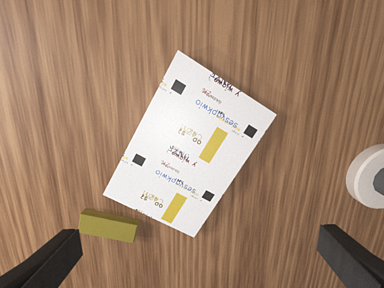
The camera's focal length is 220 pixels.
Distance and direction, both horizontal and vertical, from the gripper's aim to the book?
1.4 cm to the left and 0.7 cm up
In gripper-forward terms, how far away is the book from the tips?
roughly 17.8 cm
